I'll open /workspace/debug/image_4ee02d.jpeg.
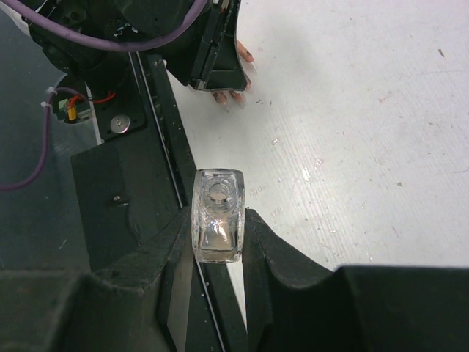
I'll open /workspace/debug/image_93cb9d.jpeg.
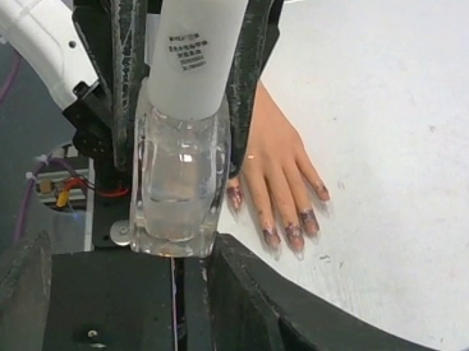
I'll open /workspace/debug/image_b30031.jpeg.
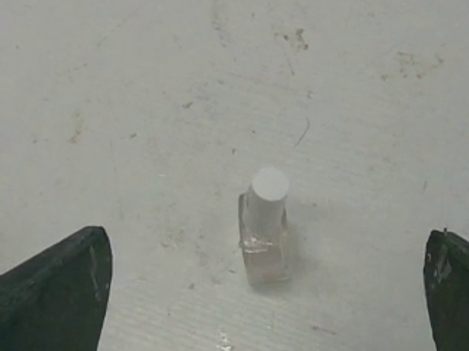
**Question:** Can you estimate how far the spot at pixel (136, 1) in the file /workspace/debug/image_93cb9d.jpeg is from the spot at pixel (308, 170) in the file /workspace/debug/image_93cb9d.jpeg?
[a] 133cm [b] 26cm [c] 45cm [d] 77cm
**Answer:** c

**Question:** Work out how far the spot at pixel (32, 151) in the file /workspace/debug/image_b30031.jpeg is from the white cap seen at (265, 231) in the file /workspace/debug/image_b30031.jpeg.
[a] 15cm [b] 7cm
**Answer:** a

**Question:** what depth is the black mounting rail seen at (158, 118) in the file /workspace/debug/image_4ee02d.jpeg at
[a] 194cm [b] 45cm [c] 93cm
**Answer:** b

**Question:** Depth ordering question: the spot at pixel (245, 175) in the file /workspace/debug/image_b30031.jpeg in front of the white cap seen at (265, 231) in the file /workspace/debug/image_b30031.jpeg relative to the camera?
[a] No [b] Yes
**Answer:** a

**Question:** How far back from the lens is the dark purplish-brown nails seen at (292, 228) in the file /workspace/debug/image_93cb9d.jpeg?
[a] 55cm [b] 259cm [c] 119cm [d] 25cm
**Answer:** a

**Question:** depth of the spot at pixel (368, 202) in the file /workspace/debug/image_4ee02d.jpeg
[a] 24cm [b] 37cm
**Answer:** b

